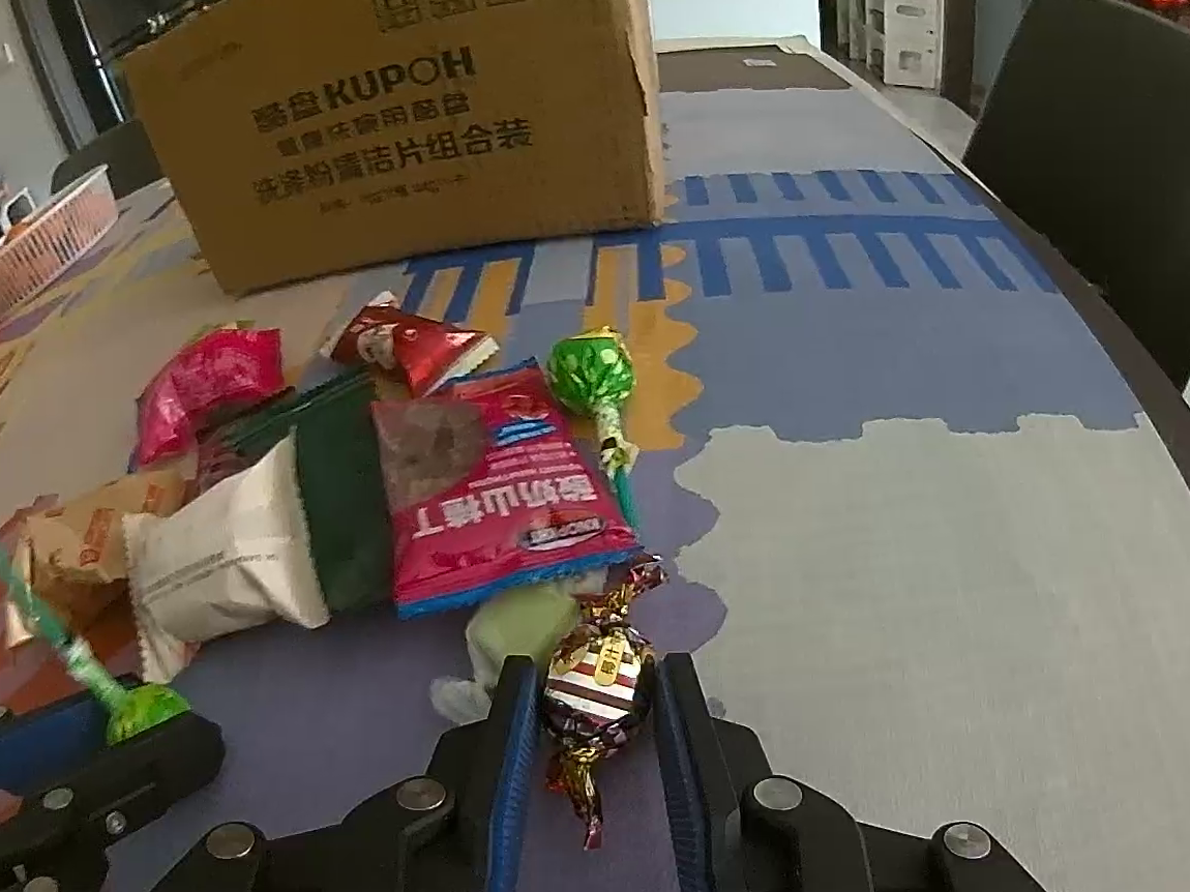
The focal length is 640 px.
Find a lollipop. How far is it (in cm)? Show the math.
Location: (589, 369)
Endpoints: (577, 334), (634, 504)
Span in pixels = √((634 - 577)² + (504 - 334)²) = 179 px
Actual span ≈ 4.9 cm
Distance from the camera = focal length · actual span / span in pixels = 640 · 4.9 / 179 = 17.5 cm
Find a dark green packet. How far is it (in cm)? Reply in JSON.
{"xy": [336, 449], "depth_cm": 17.2}
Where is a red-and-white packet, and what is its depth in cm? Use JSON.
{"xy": [422, 351], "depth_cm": 19.3}
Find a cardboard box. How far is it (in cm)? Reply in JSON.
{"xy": [445, 81], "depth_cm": 19.6}
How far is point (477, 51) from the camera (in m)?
0.187
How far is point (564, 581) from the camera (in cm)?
13.8
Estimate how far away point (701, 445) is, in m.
0.170
